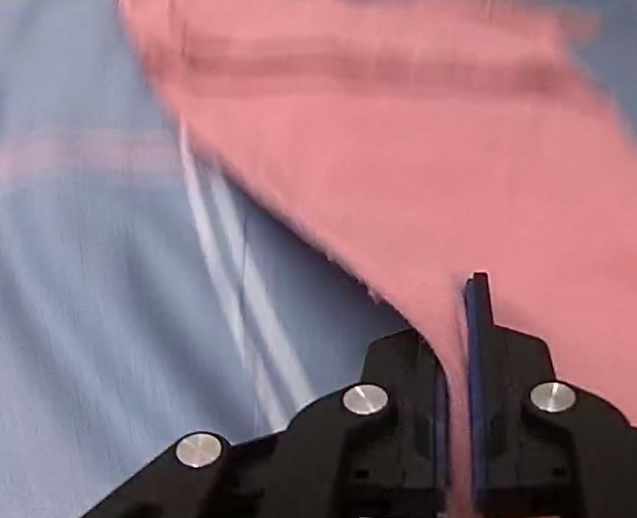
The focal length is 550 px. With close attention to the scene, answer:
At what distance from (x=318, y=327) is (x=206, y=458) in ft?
0.503

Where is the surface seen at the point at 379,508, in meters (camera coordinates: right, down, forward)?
(0.007, 0.037, 0.076)

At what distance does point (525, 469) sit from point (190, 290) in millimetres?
178

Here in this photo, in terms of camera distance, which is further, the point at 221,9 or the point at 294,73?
the point at 221,9

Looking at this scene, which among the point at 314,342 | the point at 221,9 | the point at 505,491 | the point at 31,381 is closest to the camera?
the point at 505,491

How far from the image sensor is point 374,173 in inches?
11.39

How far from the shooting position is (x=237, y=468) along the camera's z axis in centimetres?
7.9

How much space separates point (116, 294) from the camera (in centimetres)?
21.7

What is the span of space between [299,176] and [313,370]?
0.109m

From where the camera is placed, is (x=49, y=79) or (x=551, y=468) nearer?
(x=551, y=468)

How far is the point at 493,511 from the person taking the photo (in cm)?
7.1

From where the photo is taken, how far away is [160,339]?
0.682ft

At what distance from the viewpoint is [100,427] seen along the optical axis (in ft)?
0.563

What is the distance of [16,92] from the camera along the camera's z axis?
0.980 feet

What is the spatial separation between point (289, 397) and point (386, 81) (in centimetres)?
25.0

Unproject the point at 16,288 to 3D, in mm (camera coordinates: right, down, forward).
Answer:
(-127, 18, 204)

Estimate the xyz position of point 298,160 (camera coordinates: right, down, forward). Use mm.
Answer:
(-11, -52, 291)

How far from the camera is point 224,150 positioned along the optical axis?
0.948 ft

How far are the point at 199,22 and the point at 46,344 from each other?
0.286 metres

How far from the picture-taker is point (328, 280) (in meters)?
0.247

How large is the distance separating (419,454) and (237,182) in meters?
0.220

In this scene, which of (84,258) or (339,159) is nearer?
(84,258)

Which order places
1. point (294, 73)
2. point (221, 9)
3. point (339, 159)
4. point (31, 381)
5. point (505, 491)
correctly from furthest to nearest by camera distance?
point (221, 9)
point (294, 73)
point (339, 159)
point (31, 381)
point (505, 491)
